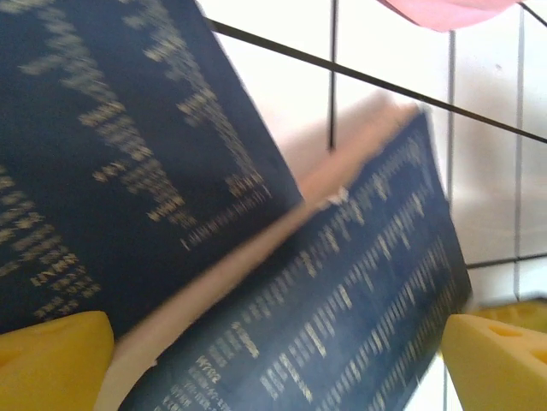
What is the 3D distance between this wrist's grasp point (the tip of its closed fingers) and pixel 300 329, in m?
0.031

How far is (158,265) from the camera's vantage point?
4.01 inches

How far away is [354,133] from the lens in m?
0.161

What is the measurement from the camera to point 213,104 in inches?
4.27

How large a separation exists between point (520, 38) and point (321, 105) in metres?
0.224

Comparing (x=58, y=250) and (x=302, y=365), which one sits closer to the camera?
(x=58, y=250)

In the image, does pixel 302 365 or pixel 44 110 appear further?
pixel 302 365

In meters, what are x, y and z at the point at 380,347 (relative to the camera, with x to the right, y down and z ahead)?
(0.049, 0.062, 0.150)

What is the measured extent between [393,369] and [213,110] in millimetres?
140

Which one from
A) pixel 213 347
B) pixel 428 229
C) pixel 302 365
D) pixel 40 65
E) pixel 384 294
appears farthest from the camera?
pixel 428 229

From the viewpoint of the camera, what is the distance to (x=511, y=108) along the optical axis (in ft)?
0.836

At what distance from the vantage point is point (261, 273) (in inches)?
4.51

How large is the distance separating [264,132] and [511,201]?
0.231 metres

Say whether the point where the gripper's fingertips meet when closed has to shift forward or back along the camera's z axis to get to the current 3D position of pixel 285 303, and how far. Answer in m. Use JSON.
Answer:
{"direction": "forward", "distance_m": 0.024}

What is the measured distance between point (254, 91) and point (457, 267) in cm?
15.2

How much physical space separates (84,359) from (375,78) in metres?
0.167

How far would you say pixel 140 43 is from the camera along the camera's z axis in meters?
0.095

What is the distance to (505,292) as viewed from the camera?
252 mm

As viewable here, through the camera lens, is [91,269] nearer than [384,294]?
Yes

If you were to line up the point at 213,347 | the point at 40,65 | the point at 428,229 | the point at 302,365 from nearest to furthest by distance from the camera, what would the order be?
1. the point at 40,65
2. the point at 213,347
3. the point at 302,365
4. the point at 428,229

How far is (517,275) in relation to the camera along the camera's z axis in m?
0.263

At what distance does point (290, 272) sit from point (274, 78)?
0.077 metres

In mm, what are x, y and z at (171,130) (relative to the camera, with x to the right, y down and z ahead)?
(-30, -23, 101)

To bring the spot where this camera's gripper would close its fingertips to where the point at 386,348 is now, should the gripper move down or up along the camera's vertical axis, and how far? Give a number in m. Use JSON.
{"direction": "down", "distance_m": 0.030}

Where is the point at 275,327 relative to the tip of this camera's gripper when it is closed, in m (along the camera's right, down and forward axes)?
(0.000, 0.007, 0.022)

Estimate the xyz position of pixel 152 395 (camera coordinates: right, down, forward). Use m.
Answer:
(-0.033, 0.052, 0.093)

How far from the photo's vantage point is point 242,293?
110 millimetres
